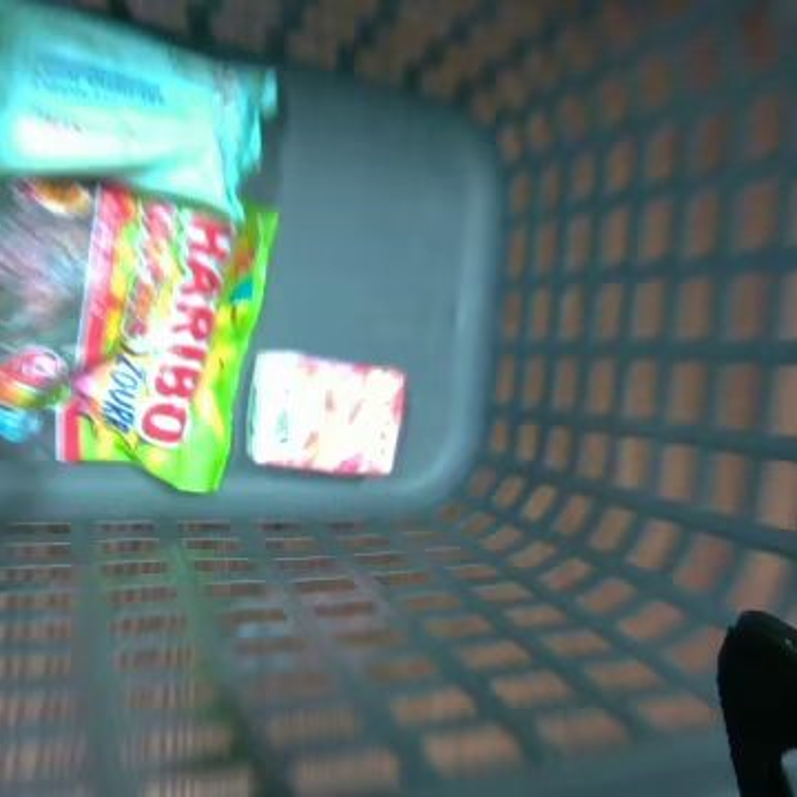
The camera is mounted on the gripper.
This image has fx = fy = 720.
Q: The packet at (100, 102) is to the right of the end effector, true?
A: No.
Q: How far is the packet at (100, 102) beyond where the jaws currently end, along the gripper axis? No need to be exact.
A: 25 centimetres.
